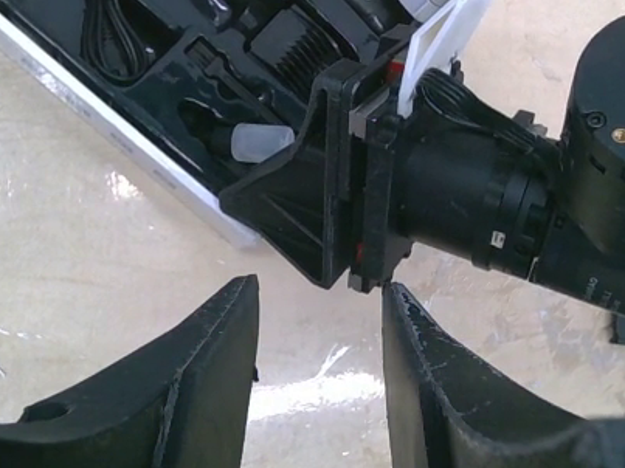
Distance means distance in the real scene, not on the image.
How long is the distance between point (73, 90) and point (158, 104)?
0.138ft

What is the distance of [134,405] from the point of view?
77 mm

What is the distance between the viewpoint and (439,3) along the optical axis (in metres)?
0.199

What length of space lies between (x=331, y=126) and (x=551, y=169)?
8.1 cm

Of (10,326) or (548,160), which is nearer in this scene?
(548,160)

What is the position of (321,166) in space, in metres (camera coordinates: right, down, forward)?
(0.004, -0.028, 0.250)

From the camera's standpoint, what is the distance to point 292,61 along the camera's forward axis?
1.158 ft

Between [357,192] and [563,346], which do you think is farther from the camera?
[563,346]

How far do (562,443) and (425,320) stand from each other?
0.249 feet

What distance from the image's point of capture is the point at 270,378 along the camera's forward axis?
391 mm

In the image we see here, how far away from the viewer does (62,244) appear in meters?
0.352

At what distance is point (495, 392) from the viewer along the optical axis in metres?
0.080

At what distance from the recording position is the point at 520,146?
0.722 ft

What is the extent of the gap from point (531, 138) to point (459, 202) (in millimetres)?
36

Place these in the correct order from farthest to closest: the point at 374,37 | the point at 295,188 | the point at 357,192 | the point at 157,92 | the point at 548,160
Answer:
the point at 374,37 > the point at 157,92 > the point at 295,188 > the point at 357,192 > the point at 548,160

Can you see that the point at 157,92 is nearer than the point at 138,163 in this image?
Yes

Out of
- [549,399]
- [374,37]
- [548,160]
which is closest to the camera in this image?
[548,160]

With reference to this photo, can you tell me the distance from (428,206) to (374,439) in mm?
236

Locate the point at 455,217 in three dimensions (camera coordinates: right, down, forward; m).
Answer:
(0.054, -0.006, 0.226)

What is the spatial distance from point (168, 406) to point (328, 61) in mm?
313

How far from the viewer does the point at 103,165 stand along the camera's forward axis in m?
0.360

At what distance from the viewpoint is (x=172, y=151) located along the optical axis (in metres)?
0.320

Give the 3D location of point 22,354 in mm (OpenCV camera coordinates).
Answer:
(-157, 65, 343)
